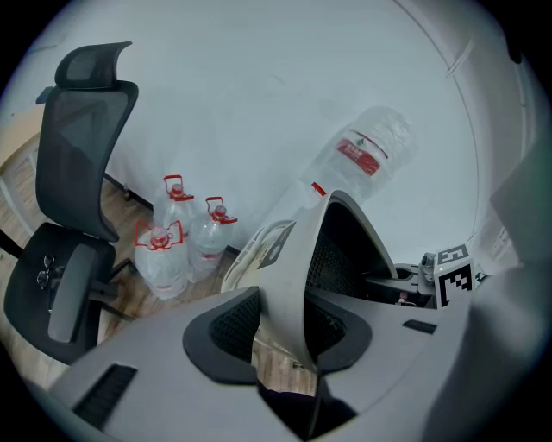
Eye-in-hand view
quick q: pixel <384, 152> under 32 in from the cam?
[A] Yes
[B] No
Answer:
[A] Yes
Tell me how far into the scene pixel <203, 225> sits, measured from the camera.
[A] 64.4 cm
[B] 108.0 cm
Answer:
[A] 64.4 cm
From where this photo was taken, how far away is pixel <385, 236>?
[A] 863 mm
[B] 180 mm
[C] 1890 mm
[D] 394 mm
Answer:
[A] 863 mm
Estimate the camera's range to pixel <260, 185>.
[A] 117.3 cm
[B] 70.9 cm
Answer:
[B] 70.9 cm
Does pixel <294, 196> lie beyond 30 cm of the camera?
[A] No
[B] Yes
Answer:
[B] Yes
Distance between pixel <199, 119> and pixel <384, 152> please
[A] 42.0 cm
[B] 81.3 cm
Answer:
[B] 81.3 cm
